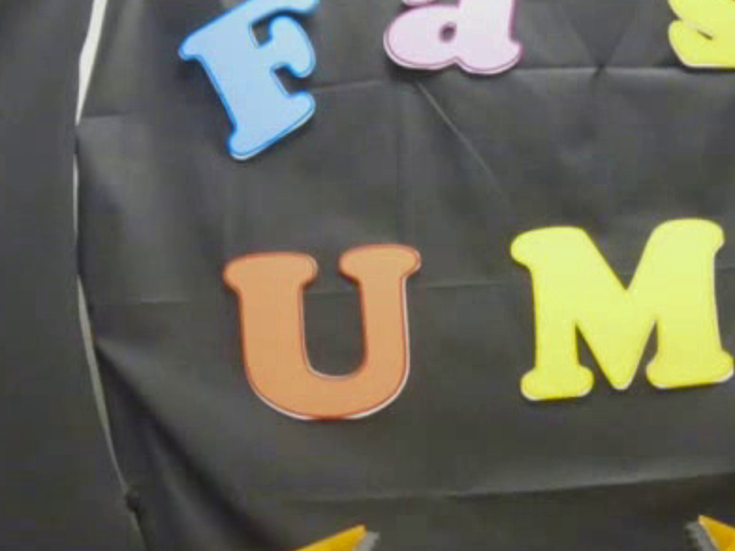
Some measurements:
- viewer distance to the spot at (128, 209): 99.5cm
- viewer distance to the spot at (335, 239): 96.4cm
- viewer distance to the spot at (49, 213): 93.2cm
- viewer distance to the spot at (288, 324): 95.8cm
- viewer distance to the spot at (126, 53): 104.5cm
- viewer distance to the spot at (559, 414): 87.3cm
